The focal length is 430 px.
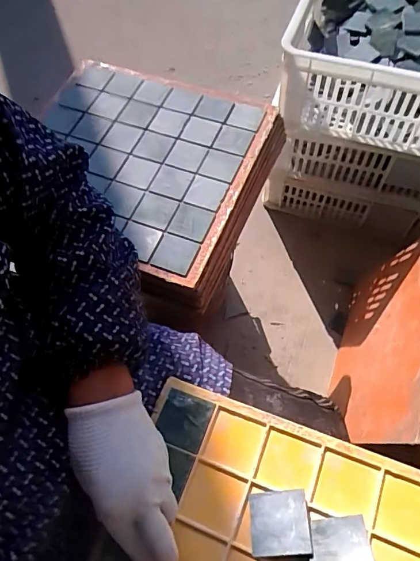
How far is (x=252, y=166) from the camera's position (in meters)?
0.609

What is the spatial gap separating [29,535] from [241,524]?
6.83 inches

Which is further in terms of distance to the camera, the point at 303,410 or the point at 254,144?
the point at 254,144

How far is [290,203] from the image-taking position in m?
1.039

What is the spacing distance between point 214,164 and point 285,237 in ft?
1.619

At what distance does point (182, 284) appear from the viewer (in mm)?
538

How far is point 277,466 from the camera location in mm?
401

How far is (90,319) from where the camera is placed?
342 millimetres

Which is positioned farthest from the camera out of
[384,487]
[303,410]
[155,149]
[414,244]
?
[414,244]

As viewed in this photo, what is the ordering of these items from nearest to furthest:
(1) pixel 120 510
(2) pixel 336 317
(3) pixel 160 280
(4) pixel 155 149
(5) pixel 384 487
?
(1) pixel 120 510 → (5) pixel 384 487 → (3) pixel 160 280 → (4) pixel 155 149 → (2) pixel 336 317

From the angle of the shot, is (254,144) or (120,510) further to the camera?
(254,144)

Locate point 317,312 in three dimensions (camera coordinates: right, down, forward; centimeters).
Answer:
(24.5, 7.3, 99.3)

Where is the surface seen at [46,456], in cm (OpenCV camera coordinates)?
(-13.4, 14.4, 35.6)

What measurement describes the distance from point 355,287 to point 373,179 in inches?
9.36

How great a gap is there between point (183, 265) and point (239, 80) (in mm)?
871

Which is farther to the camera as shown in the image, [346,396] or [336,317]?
[336,317]

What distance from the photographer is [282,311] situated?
98.8cm

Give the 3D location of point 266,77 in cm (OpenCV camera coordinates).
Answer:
(15.0, -54.3, 116.4)

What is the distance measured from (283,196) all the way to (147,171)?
495 mm

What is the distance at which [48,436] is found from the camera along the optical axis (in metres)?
0.362

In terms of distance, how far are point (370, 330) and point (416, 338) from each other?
0.167 meters

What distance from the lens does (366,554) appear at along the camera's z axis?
344 millimetres

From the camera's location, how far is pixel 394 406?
0.630m
